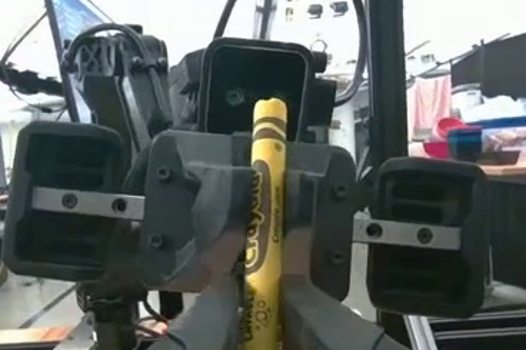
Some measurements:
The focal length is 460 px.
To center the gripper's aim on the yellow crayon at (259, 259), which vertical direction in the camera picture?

Up.

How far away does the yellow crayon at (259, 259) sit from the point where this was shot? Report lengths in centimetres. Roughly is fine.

10 centimetres.

